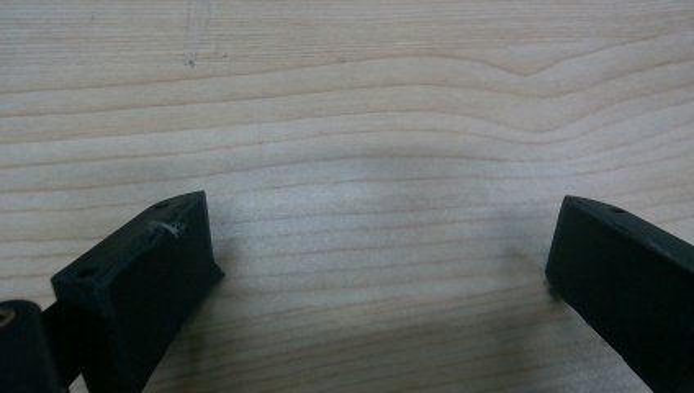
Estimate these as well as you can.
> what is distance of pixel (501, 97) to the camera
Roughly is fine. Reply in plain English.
Roughly 5 inches from the viewpoint.
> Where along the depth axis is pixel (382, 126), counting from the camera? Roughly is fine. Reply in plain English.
Roughly 5 inches.
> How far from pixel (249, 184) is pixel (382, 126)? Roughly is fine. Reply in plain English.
Around 2 inches, point to point.
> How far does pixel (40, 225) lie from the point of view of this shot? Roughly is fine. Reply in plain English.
It's roughly 4 inches from the lens.
